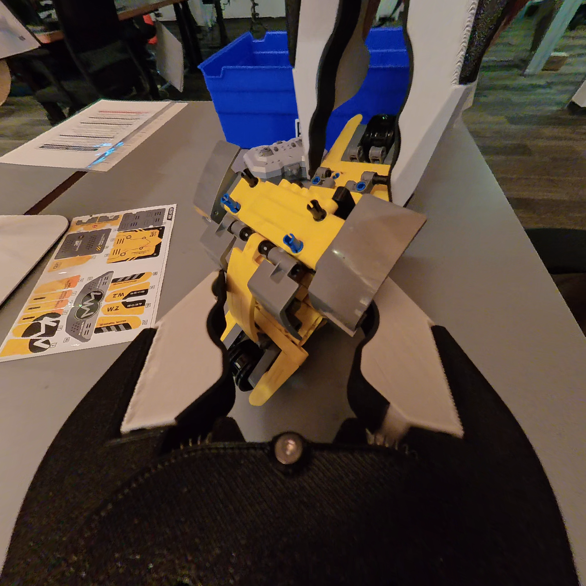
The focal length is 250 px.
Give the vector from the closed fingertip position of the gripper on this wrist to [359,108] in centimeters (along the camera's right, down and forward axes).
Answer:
(8.5, -22.4, 16.4)

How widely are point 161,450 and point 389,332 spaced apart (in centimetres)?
7.5

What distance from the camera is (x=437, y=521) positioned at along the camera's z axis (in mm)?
43

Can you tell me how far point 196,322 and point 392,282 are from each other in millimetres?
86

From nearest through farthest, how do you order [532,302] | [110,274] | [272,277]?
[272,277] < [532,302] < [110,274]

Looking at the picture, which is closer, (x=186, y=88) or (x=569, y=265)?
(x=569, y=265)

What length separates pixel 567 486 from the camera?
0.461 feet

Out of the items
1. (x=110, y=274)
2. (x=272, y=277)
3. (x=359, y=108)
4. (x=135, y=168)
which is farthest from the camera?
(x=135, y=168)

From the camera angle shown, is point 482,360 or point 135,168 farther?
point 135,168

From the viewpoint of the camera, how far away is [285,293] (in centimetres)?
10.1

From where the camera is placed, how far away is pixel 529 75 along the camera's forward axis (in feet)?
8.709

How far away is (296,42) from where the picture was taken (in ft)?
0.436

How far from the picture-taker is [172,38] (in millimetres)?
2230

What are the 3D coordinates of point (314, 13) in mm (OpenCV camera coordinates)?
(11, -138, 121)

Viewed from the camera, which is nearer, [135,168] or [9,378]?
[9,378]

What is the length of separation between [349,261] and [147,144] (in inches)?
19.49

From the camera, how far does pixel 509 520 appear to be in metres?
0.046

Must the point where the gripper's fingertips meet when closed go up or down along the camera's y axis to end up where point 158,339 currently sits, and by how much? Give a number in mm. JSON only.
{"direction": "down", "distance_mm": 30}

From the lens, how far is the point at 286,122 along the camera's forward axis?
35.1cm

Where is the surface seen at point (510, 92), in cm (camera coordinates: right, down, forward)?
(211.1, -195.1, 238.7)

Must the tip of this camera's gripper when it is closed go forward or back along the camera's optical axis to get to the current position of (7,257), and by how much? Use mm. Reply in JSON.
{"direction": "forward", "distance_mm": 115}

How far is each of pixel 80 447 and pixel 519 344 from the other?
0.855 ft

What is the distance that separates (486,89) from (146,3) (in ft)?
10.466

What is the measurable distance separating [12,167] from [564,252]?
846 mm

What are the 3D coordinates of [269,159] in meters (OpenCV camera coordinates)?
(-0.030, -0.165, 0.304)

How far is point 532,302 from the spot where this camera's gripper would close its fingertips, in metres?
0.214

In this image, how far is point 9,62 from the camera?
1483mm
